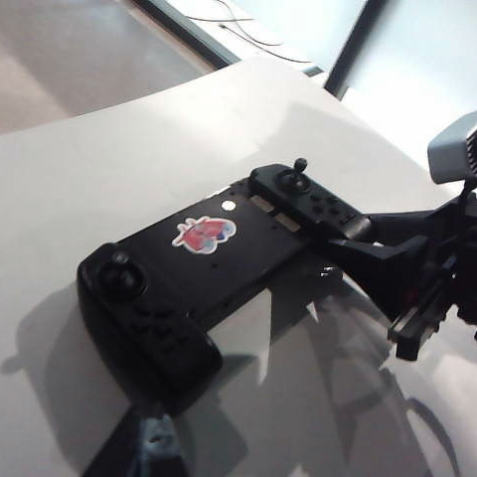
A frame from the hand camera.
- fingers to the red sticker seen at 201,236 forward along the gripper's axis: 22.2 centimetres.
- the red sticker seen at 201,236 horizontal offset from tool tip: Right by 1.6 centimetres.
